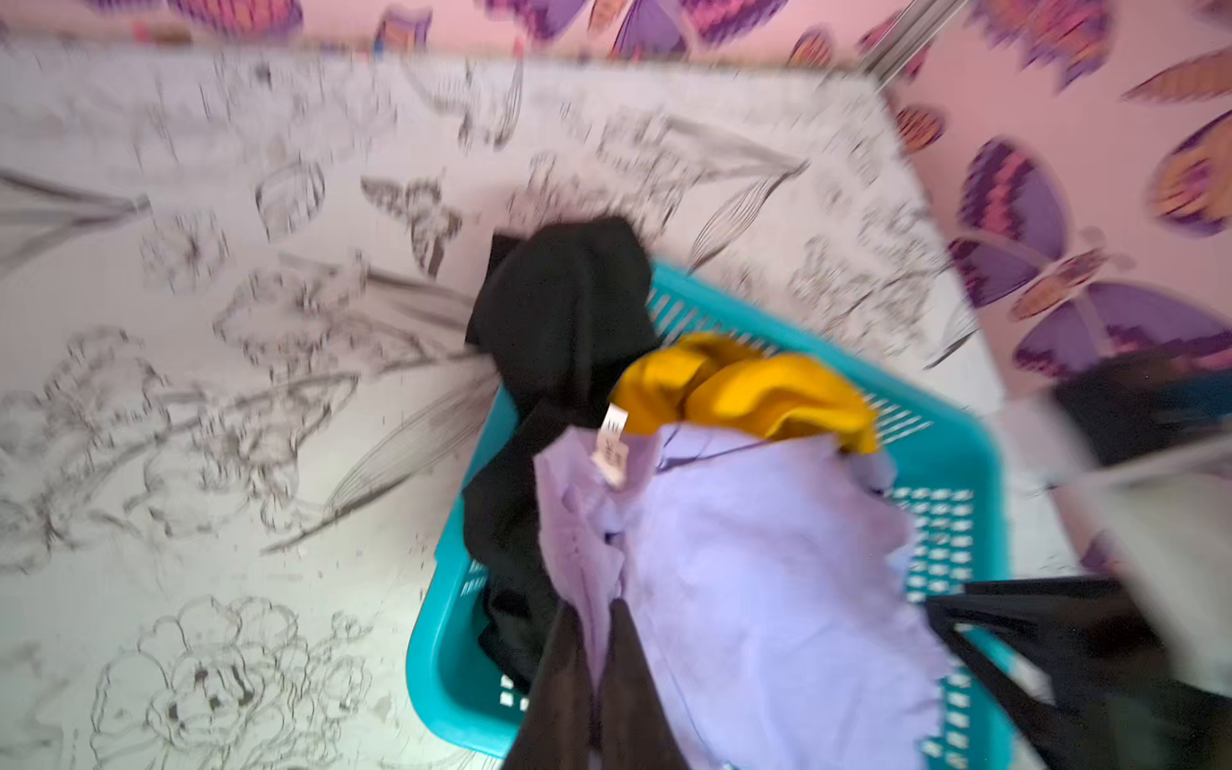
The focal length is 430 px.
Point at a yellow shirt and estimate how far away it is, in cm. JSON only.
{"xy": [766, 393], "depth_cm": 25.0}
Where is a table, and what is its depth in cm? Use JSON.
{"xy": [200, 468], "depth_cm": 27.7}
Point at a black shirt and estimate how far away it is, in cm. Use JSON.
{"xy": [566, 299], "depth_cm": 24.4}
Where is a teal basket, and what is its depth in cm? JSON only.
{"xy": [429, 653], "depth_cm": 20.3}
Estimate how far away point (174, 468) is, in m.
0.27
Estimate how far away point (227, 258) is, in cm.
31.0
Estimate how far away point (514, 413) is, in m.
0.23
